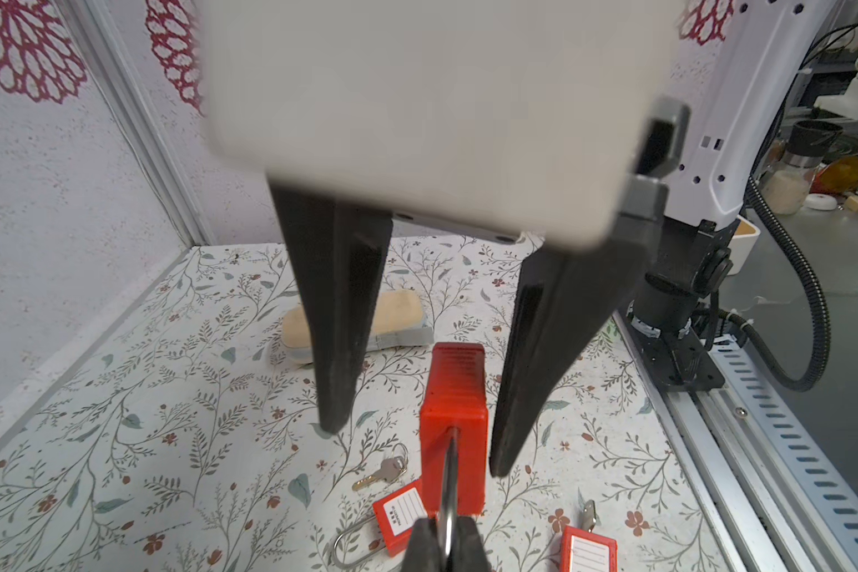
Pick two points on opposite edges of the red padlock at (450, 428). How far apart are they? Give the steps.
Real span ≈ 2.0 cm
Edge pixels: (419, 428), (487, 429)
Span in pixels = √((487 − 419)² + (429 − 428)²) = 68 px
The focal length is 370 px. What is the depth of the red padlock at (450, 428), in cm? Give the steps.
Distance = focal length × real span / span in pixels = 370 × 2.0 / 68 = 10.9 cm
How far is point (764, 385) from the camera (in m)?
0.401
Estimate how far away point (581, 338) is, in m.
0.097
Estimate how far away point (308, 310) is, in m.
0.104
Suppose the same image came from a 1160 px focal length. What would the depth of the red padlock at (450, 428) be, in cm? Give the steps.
Distance = focal length × real span / span in pixels = 1160 × 2.0 / 68 = 34.1 cm
